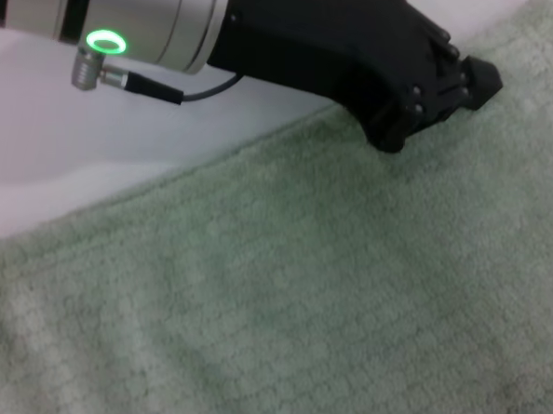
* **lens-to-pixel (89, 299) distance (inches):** 10
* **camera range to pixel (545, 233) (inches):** 10
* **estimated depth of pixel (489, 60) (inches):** 12
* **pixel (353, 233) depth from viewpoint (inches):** 10
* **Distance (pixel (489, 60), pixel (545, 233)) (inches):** 4
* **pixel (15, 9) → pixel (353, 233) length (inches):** 6
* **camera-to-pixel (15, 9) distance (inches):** 7
